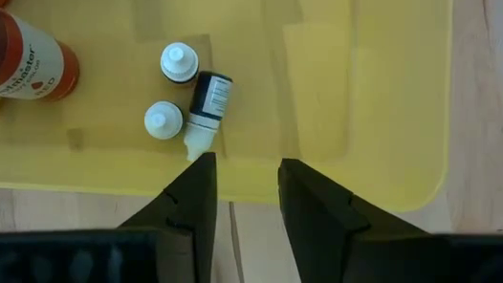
Input: What depth would a depth sensor at the camera report for the red label at pixel (6, 47)? Answer in a sentence.
Output: It's roughly 109 millimeters from the lens.
Input: Which direction and how far sideways to align the fingertips with the red label at pixel (6, 47)? Tell me briefly.
Output: From here, 88 millimeters left.
